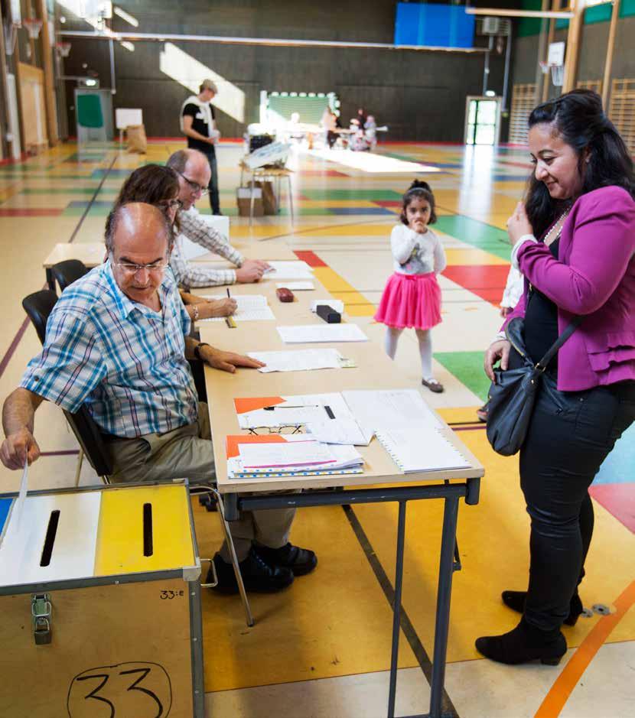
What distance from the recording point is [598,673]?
2.45m

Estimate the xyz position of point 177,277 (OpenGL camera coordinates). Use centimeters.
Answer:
(-74, 43, -389)

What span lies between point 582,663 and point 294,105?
90.9 ft

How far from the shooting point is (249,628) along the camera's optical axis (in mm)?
2641

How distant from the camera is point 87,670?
2.02 meters

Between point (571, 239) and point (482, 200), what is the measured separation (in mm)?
12096

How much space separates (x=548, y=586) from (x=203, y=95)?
9.11 m

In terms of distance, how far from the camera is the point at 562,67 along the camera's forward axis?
2527 centimetres

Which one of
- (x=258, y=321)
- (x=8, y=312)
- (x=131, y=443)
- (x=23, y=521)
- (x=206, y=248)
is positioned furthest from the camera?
(x=8, y=312)

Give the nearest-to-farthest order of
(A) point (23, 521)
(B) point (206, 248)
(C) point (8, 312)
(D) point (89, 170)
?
(A) point (23, 521), (B) point (206, 248), (C) point (8, 312), (D) point (89, 170)

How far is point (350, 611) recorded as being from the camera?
275 cm

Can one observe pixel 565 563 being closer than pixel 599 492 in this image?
Yes

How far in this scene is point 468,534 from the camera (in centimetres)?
327

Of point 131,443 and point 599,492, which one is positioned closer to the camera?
point 131,443

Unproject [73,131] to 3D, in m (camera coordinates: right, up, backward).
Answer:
(-9.10, 8.49, -27.52)

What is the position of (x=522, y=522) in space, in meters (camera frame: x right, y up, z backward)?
(0.93, -0.75, -3.36)

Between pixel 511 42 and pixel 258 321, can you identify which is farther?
pixel 511 42

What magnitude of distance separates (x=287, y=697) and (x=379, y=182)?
14.5 m

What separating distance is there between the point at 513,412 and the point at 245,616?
1.26m

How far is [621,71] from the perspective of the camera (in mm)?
22344

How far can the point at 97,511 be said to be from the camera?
6.79 feet

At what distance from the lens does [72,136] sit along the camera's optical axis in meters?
27.6

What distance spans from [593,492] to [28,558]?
273 cm
